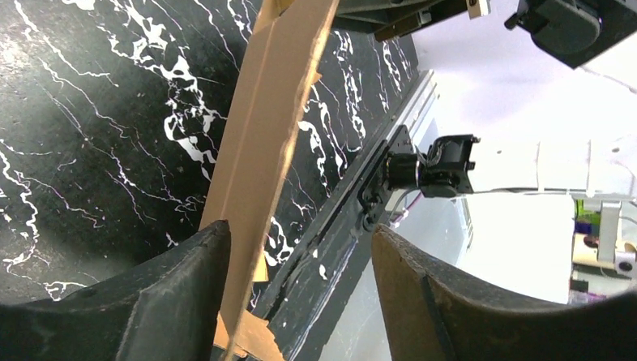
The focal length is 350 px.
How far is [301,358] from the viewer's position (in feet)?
1.47

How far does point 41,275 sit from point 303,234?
27.6 centimetres

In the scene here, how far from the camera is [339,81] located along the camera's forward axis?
1.639ft

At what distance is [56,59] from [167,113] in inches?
3.35

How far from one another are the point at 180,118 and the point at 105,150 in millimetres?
70

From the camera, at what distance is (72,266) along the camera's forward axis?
9.46 inches

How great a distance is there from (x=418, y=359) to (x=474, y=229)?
1.12m

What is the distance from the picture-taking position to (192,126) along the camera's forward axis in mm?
315

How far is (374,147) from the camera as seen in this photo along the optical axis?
0.58m

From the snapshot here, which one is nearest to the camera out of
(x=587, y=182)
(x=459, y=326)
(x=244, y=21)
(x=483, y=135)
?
(x=459, y=326)

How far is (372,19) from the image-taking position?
10.17 inches

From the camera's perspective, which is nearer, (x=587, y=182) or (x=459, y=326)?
(x=459, y=326)

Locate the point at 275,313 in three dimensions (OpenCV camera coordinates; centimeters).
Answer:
(-5.1, 15.9, 41.4)

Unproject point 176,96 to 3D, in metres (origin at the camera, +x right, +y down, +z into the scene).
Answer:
(-0.124, -0.074, 0.302)

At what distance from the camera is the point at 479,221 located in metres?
1.12

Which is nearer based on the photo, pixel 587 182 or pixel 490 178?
pixel 587 182

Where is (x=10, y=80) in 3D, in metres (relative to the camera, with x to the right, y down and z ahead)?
(-0.194, -0.063, 0.211)

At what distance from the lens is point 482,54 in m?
0.70

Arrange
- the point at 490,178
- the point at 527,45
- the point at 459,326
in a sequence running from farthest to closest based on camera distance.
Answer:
the point at 527,45
the point at 490,178
the point at 459,326

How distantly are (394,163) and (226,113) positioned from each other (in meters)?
0.33

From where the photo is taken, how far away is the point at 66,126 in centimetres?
23.6

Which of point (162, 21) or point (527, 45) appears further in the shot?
point (527, 45)

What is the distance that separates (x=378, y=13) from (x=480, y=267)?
111.4cm
